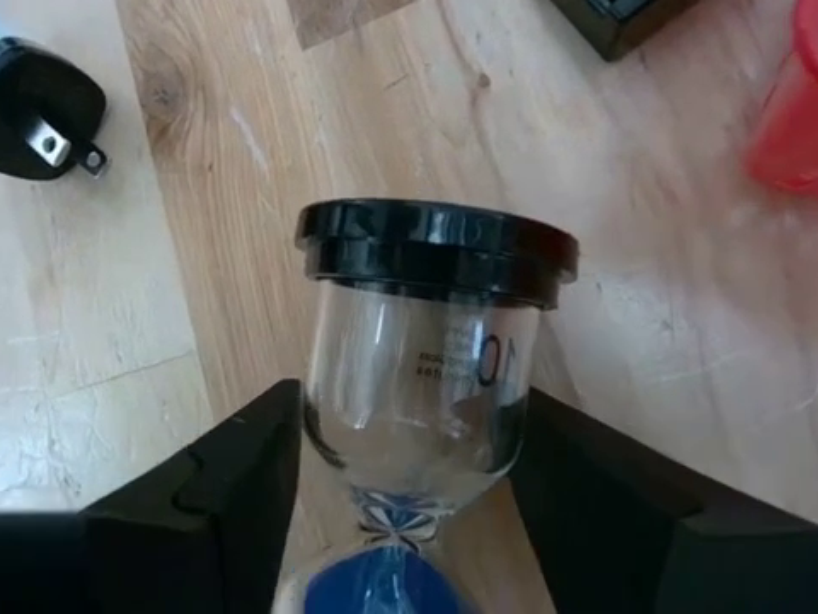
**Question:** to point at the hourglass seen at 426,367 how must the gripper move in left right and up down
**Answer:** 1 millimeter right, 19 millimeters up

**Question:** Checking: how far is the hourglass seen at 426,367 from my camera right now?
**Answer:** 83 millimeters

